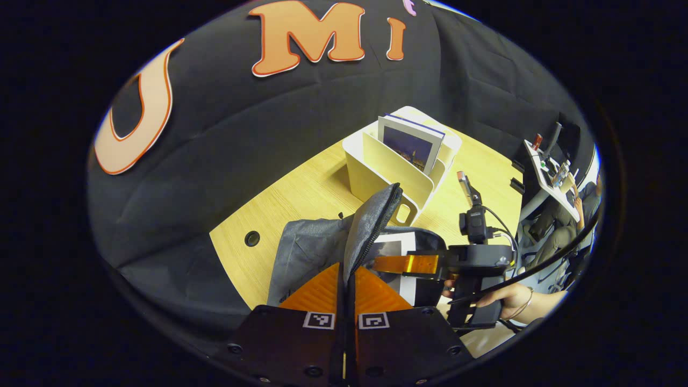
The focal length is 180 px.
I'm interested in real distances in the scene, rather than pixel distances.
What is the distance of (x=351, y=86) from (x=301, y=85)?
0.221 m

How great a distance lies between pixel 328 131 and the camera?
0.613 meters

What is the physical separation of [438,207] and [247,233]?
613 millimetres

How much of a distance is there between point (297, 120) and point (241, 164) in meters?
0.224

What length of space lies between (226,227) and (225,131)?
378 millimetres

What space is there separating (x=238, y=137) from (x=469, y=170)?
2.624ft

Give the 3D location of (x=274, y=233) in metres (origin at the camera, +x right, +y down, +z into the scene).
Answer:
(-0.208, 0.126, 0.481)

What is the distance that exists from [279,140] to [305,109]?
5.18 inches

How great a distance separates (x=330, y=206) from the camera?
0.528 metres

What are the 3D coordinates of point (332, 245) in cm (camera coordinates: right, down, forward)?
(-2.6, 13.6, 40.2)

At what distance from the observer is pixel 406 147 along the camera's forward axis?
0.398 metres

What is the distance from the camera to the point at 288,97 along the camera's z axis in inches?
14.76

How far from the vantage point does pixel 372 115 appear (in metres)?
0.730

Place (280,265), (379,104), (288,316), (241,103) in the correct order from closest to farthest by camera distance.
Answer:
(288,316) < (241,103) < (280,265) < (379,104)

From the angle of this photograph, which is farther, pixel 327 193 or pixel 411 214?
pixel 327 193

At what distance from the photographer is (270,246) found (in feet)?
1.490

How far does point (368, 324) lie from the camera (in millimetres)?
60

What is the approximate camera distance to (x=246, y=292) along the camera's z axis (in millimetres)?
364

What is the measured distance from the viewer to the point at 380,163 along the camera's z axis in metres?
0.472

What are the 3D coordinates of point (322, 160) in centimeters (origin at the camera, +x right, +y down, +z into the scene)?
(-8.1, -15.7, 65.4)

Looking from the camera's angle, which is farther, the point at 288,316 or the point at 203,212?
the point at 203,212

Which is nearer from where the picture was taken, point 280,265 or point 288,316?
point 288,316

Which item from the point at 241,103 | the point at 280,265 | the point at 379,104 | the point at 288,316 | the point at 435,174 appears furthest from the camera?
the point at 379,104
